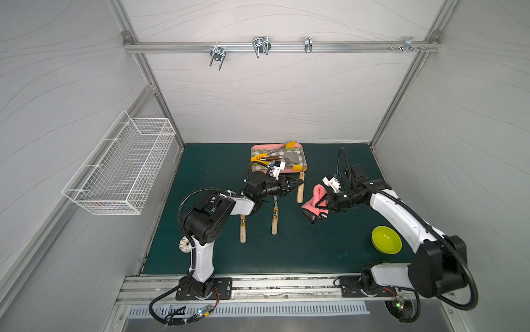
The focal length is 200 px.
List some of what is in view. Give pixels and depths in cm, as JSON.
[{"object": "white wire basket", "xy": [119, 176], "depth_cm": 69.3}]
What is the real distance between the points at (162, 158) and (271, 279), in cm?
61.2
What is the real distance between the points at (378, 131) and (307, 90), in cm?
52.0
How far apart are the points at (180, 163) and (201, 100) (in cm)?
38.0
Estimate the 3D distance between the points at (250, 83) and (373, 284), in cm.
93.6
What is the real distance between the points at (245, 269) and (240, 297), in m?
0.10
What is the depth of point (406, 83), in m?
0.95
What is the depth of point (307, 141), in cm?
126.0
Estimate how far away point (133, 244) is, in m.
0.82
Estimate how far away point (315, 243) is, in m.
0.87
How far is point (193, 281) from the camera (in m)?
0.64
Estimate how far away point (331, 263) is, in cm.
81.2
